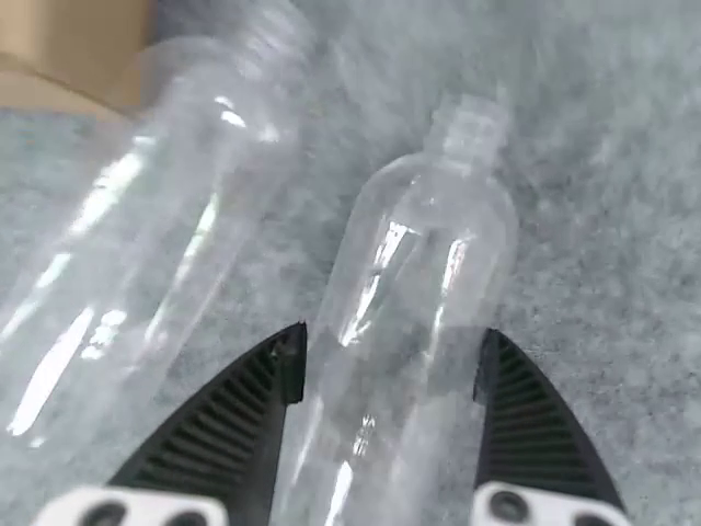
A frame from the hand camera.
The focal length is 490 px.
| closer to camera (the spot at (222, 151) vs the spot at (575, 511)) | the spot at (575, 511) |
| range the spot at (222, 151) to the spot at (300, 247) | 1.4 in |
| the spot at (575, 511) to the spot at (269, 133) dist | 4.8 in |
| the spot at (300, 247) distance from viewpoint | 5.9 in |
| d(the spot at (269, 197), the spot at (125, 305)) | 2.2 in |
